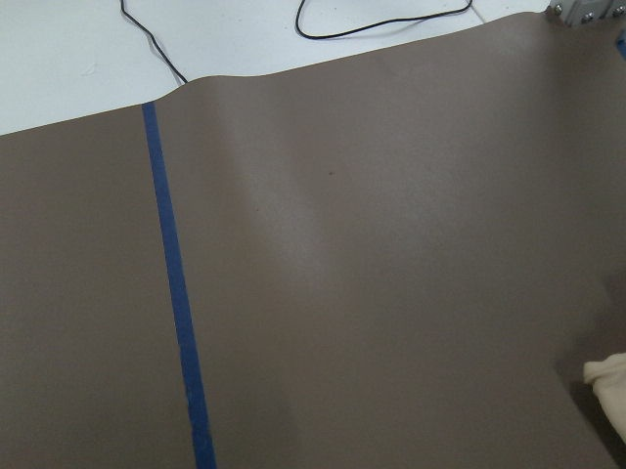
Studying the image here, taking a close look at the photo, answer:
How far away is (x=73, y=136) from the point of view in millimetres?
355

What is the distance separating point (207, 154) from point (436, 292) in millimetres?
192

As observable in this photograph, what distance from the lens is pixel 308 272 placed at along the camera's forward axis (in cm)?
29.0

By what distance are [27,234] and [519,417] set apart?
32.8cm

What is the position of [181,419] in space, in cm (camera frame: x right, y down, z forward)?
(-7.2, 10.0, 24.8)

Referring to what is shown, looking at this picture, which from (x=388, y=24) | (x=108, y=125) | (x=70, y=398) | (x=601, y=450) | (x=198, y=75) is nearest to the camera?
(x=601, y=450)

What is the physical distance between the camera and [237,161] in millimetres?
337

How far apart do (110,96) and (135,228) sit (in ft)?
0.956

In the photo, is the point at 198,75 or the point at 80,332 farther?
the point at 198,75

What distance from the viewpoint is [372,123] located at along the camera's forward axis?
1.157 ft

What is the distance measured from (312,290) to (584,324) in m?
0.162

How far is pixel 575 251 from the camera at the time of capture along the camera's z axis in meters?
0.291

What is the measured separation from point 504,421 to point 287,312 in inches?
5.26

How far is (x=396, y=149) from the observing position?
33.8 cm

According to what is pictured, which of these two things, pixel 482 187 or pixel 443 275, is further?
pixel 482 187

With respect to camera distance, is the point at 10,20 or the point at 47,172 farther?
the point at 10,20

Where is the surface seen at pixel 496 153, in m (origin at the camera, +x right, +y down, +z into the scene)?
(0.134, -0.061, 0.334)

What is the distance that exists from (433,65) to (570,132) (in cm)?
12.0

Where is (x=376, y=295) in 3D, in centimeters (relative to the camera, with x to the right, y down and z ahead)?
(3.9, 3.6, 28.0)

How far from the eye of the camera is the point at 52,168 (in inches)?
13.36

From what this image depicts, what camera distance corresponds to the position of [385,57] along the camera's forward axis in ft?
1.282

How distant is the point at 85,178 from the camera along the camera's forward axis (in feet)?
1.095

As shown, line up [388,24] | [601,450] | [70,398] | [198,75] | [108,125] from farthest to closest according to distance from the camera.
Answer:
[388,24] > [198,75] > [108,125] > [70,398] > [601,450]
